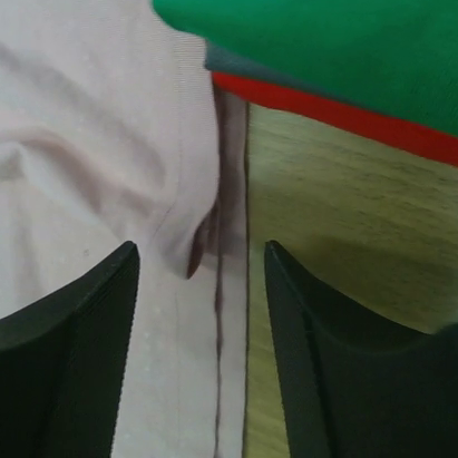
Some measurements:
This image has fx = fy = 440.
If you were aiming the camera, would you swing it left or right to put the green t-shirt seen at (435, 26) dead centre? right
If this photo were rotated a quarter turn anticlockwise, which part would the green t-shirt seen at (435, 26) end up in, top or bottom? top
